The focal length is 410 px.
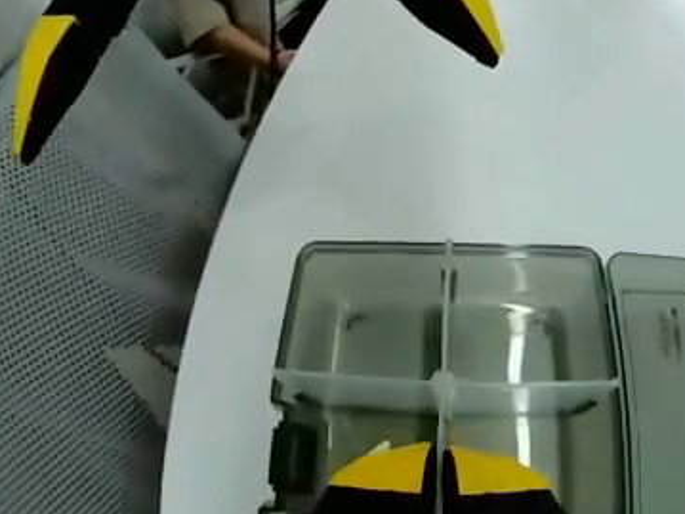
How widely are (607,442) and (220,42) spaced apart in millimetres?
845

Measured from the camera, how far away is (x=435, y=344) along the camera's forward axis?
0.171 m

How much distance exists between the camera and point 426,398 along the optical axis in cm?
13.4

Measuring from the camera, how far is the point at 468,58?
0.280m

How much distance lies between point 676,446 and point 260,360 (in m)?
0.184

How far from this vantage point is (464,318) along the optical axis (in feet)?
0.567

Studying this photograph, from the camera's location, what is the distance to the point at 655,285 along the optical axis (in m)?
0.128

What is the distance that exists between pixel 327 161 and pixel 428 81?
0.101 meters

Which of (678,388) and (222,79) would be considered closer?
(678,388)

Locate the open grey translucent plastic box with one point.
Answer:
(287,356)

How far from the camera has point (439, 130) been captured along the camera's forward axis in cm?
24.0

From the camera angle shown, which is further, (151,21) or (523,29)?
(151,21)

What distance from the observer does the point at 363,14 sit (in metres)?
0.355

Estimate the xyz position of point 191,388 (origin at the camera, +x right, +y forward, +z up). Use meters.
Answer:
(-0.080, 0.189, -0.065)

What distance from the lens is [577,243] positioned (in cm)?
17.8

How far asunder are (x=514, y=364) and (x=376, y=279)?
69 millimetres

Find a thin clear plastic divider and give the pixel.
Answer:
[447,308]

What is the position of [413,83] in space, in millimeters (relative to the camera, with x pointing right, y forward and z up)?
(46, 273, 127)

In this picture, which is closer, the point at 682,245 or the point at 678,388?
the point at 678,388
